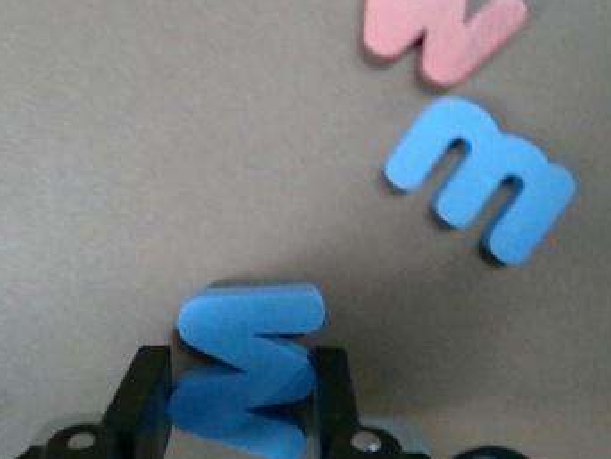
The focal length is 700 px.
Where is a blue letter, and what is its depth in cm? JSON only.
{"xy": [245, 370], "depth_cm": 14.9}
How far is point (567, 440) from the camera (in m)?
0.156
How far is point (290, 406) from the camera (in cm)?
15.6
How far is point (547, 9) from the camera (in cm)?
15.2
